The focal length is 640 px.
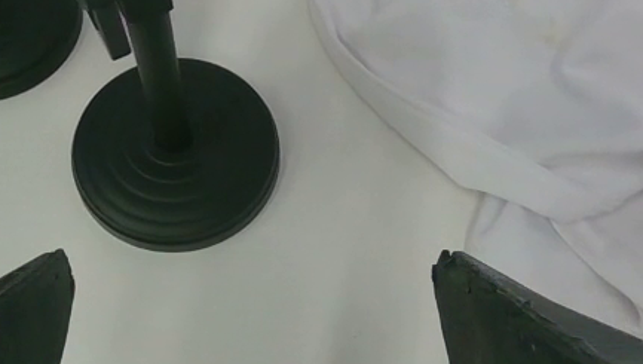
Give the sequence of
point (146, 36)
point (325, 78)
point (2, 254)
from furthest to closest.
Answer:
point (325, 78) → point (2, 254) → point (146, 36)

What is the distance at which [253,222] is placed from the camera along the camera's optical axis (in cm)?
33.8

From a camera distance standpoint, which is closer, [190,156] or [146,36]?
[146,36]

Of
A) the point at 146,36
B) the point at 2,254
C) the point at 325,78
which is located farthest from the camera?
the point at 325,78

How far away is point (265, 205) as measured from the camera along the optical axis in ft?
1.125

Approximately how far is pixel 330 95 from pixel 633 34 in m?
0.157

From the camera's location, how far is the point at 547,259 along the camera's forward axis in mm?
330

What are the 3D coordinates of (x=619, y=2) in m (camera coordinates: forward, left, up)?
(0.337, -0.148, 0.090)

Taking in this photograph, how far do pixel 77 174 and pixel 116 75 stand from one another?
71 mm

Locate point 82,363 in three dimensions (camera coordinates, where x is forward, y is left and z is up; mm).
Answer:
(298, 115, -87)

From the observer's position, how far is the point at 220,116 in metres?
0.346

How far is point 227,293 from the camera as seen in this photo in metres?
0.320

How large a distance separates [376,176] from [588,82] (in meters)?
0.116

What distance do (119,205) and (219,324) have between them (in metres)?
0.079

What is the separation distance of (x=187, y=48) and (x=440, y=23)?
14.6 cm

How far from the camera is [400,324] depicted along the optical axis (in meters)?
0.323

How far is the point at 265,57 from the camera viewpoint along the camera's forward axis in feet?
1.256

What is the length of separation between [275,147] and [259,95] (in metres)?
0.034

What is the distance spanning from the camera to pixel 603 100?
331 millimetres

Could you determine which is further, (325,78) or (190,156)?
(325,78)

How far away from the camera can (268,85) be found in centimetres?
37.4

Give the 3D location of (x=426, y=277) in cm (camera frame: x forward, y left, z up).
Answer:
(33.6, -5.3, -4.9)

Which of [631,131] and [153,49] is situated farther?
[631,131]
